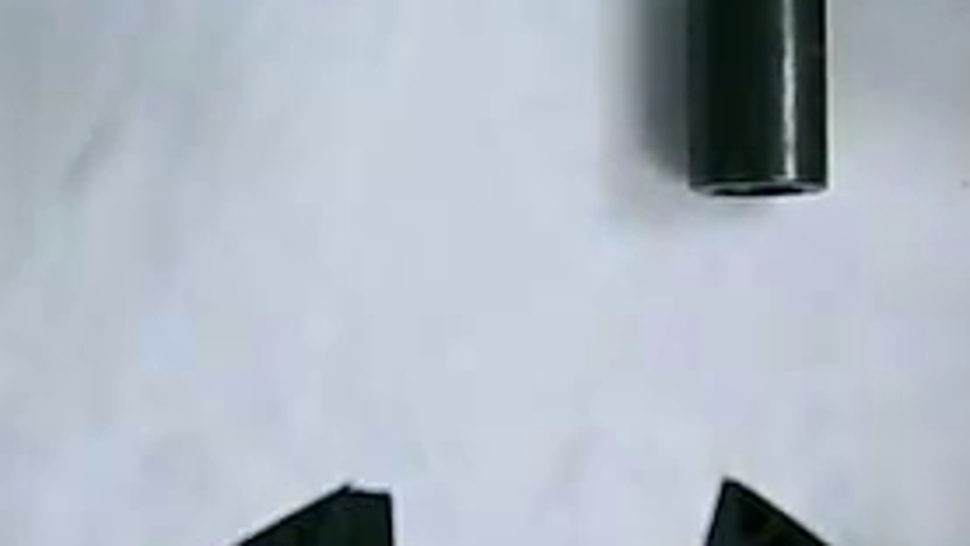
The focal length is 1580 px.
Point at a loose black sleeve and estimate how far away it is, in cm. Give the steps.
Position in the image: (758, 54)
Opposite edges: (688, 56), (824, 56)
Size in the image = 824 - 688 = 136 px
Physical size ~ 1.8 cm
Distance = focal length * physical size / size in the image = 1580 * 1.8 / 136 = 20.9 cm
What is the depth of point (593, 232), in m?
0.23
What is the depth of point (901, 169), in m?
0.23
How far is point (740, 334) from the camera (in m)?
0.23
